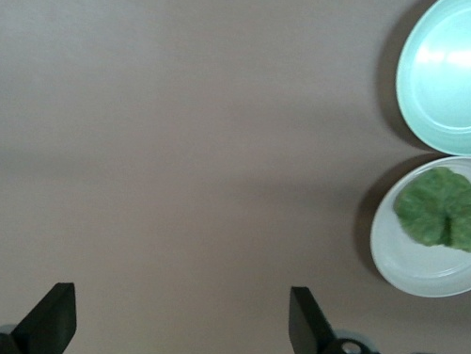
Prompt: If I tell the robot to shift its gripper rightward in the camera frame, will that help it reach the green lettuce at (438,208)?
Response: Yes.

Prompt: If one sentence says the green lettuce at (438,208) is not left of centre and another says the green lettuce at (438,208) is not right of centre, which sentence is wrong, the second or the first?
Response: The second.

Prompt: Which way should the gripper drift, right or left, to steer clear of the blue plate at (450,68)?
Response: Left.

